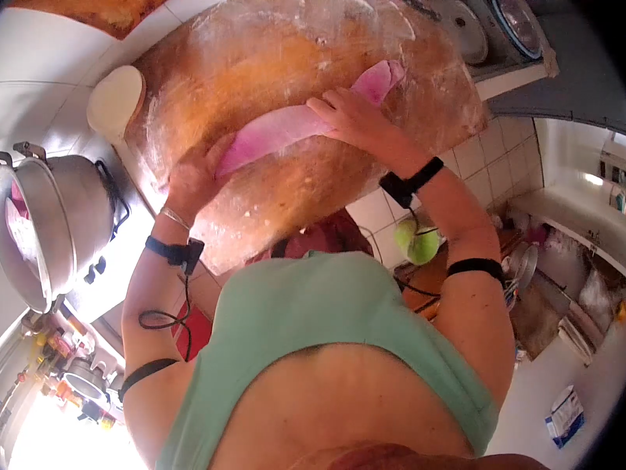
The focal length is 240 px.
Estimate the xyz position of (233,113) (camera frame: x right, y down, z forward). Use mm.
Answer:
(-161, -253, 433)

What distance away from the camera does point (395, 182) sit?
41.4 centimetres

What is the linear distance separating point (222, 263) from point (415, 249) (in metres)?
1.40

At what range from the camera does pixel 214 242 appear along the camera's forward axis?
20.74 inches

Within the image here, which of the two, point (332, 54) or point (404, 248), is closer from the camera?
point (332, 54)

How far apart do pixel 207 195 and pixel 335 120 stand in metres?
0.26

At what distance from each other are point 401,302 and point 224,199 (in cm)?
40.8

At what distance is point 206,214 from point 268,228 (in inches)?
5.75

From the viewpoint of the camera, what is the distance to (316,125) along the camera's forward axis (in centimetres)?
40.3

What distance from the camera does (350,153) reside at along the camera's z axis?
494mm

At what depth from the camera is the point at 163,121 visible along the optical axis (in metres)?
0.41

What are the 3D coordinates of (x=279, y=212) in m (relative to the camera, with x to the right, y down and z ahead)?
(-0.073, -0.048, 0.522)

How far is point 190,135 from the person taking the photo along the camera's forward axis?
17.17 inches

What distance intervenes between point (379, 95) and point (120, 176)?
2.143 feet

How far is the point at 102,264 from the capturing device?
0.55m

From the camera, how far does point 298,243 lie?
51.9cm

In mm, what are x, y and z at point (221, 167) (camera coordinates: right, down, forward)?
(-164, -122, 401)

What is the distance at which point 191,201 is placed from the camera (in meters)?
0.37

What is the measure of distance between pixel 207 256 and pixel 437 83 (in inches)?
28.14
